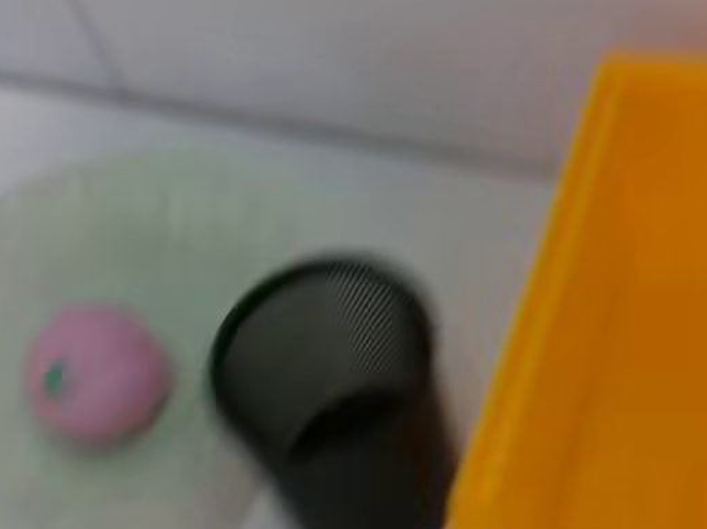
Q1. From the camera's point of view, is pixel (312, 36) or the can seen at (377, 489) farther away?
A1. pixel (312, 36)

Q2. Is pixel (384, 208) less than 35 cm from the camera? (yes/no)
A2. no

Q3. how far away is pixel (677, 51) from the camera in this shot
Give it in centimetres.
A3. 35.8 cm

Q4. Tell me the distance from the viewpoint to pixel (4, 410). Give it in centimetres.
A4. 42.7 cm

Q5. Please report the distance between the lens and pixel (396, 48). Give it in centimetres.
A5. 42.6 cm

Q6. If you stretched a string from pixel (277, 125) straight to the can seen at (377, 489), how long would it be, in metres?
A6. 0.285 m

